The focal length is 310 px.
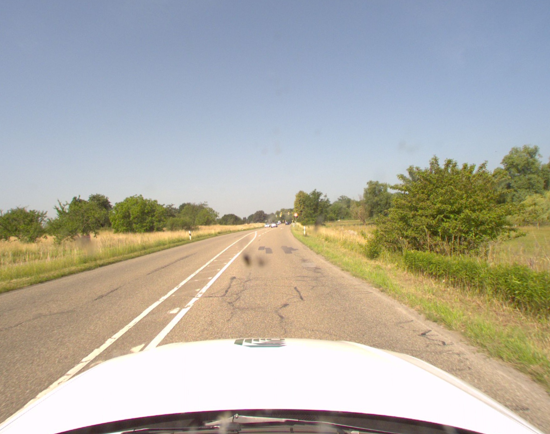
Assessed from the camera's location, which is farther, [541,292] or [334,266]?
[334,266]

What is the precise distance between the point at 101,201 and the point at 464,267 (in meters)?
83.1

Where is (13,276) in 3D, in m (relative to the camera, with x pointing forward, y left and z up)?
(9.59, 8.62, -1.94)

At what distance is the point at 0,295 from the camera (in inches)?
263

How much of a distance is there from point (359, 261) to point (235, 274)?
187 inches

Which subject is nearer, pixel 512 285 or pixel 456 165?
pixel 512 285

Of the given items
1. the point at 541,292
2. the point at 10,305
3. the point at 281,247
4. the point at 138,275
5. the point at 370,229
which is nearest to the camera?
the point at 541,292

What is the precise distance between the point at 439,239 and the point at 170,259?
10.2 metres

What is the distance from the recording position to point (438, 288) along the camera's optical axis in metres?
7.43

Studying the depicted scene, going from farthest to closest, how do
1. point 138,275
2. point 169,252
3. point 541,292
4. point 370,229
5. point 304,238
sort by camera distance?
point 304,238 > point 169,252 > point 370,229 > point 138,275 > point 541,292

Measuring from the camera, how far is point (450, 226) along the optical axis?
981cm

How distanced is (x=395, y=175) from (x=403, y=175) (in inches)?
11.8

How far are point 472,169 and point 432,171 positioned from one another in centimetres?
126

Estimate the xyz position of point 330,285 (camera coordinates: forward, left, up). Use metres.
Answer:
(7.51, -1.30, -1.64)

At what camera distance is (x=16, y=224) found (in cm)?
2861

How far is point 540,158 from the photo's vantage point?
78374 millimetres

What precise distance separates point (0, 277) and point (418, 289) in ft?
40.5

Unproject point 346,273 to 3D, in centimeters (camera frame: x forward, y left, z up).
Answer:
(921, -207, -166)

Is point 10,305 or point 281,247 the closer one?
point 10,305

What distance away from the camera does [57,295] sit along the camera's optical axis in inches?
259

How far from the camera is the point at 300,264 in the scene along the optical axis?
11.5 meters

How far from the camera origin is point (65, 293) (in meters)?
6.84

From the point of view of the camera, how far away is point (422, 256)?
895 centimetres
